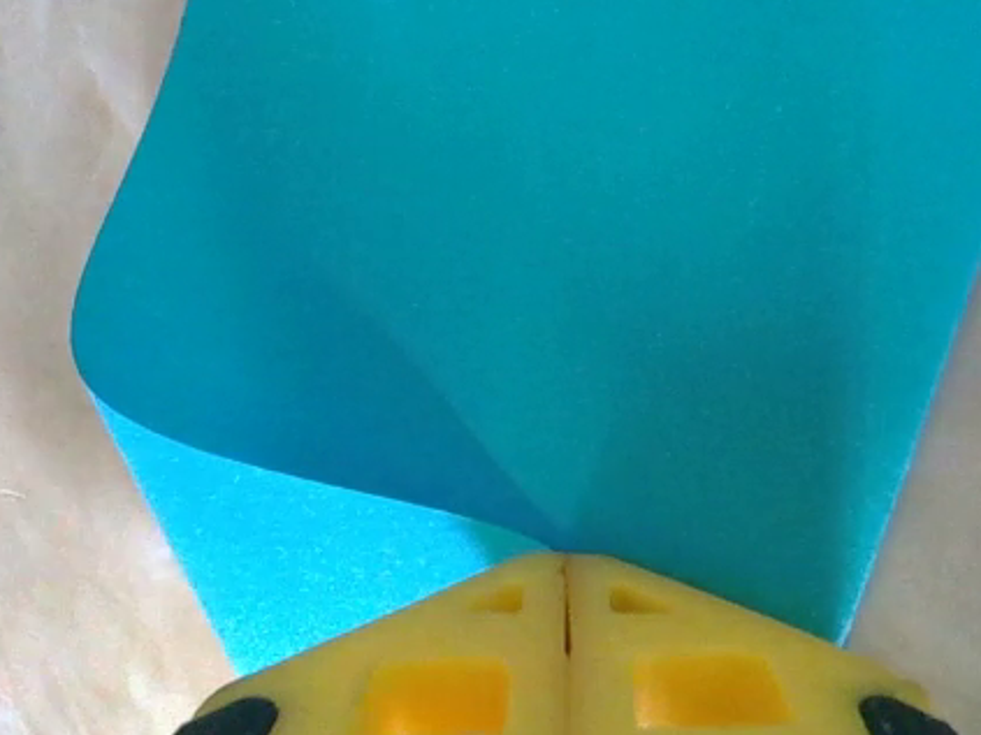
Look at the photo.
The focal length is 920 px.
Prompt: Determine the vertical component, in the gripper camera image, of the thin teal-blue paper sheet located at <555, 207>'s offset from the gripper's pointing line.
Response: 3.8 cm up.

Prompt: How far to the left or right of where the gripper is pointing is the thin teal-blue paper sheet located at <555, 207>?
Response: 0.1 cm to the left.

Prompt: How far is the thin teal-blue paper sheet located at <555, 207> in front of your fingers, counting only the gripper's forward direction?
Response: About 1.3 cm.

